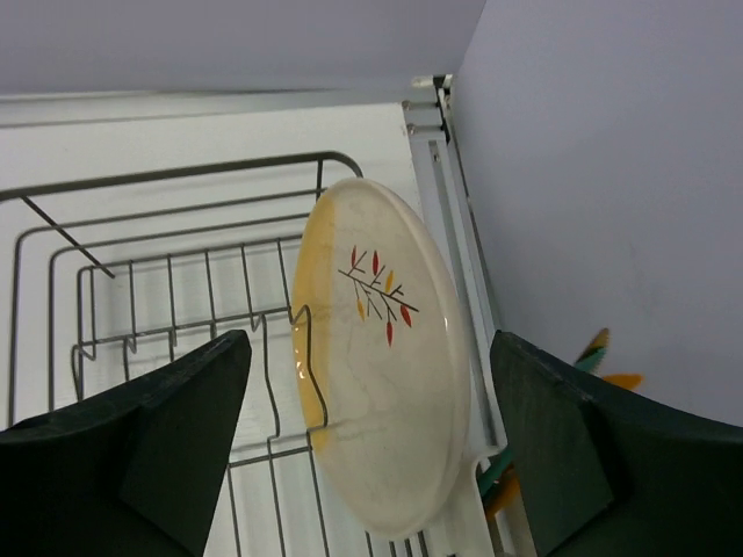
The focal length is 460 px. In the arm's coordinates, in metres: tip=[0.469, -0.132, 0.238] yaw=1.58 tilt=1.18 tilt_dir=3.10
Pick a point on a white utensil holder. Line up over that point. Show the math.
White utensil holder: pixel (470, 527)
Where the gripper would land: (343, 383)
Offset right in the image ~ 0.065 m
Offset up in the image ~ -0.076 m
Image right, in the arm's axes = (cos(yaw), sin(yaw)) = (cos(1.58), sin(1.58)) = (-0.009, 1.000)
Image up, in the arm's axes = (-sin(yaw), cos(yaw)) = (-1.000, -0.009)
Move = offset right * image right + offset up * image up = 0.065 * (-0.009, 1.000) + (-0.076) * (-1.000, -0.009) = (0.075, 0.066) m
New position = tip + move = (0.469, -0.132) + (0.075, 0.066) = (0.544, -0.066) m
Distance to move = sqrt(0.075**2 + 0.066**2) = 0.100 m
Already lined up (within 0.02 m)? 0.100 >= 0.02, so no
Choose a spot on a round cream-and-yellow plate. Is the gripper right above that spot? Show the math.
Round cream-and-yellow plate: pixel (389, 383)
Where the gripper would land: (343, 383)
Offset right in the image ~ 0.022 m
Offset up in the image ~ -0.004 m
Image right, in the arm's axes = (cos(yaw), sin(yaw)) = (cos(1.58), sin(1.58)) = (-0.009, 1.000)
Image up, in the arm's axes = (-sin(yaw), cos(yaw)) = (-1.000, -0.009)
Move = offset right * image right + offset up * image up = 0.022 * (-0.009, 1.000) + (-0.004) * (-1.000, -0.009) = (0.004, 0.022) m
New position = tip + move = (0.469, -0.132) + (0.004, 0.022) = (0.473, -0.110) m
Distance to move = sqrt(0.004**2 + 0.022**2) = 0.022 m
Lined up (within 0.02 m)? 0.022 >= 0.02, so no
